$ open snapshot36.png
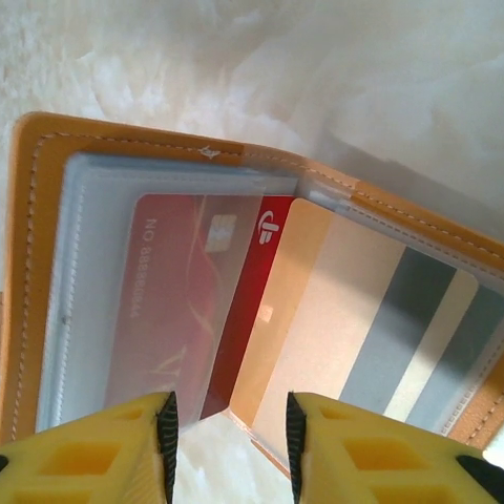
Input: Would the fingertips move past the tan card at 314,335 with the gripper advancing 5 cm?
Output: yes
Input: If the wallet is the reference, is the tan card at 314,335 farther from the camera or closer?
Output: farther
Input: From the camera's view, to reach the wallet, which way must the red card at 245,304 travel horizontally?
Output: left
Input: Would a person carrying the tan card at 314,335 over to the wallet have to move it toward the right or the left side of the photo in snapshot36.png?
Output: left
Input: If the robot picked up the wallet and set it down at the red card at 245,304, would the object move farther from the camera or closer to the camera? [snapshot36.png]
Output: farther
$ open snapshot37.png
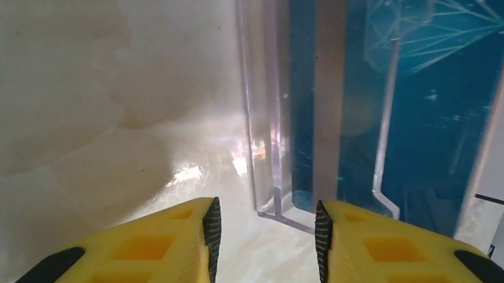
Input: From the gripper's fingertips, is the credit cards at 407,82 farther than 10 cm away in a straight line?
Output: no
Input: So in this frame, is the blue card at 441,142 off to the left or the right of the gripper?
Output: right
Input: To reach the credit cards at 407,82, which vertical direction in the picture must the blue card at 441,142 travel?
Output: up
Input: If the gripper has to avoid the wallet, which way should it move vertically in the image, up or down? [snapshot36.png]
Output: down
